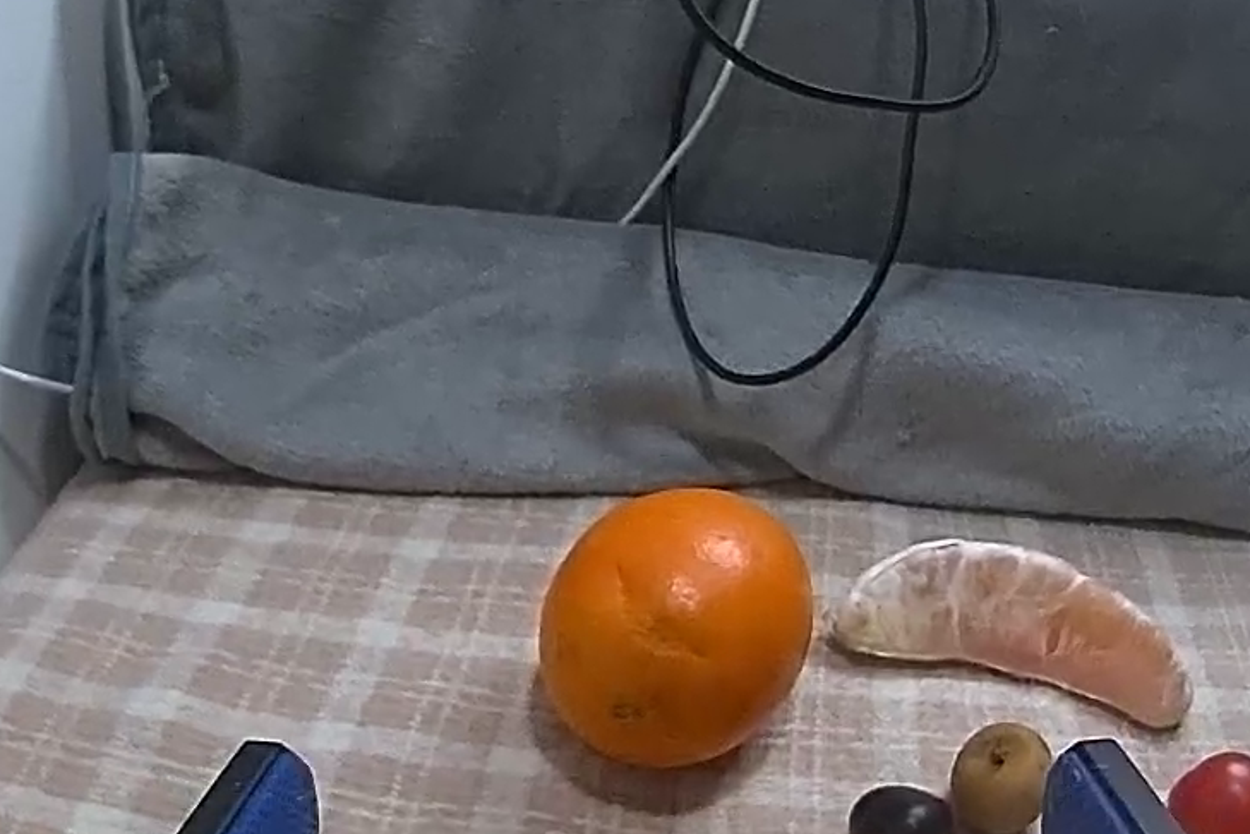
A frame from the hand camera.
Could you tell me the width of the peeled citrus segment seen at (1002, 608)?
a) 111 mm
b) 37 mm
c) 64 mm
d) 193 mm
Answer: b
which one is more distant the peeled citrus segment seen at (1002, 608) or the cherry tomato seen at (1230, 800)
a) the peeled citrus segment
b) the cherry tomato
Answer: a
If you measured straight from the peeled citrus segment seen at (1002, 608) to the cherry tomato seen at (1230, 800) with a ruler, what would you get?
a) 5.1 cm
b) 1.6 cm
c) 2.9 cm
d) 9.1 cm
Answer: d
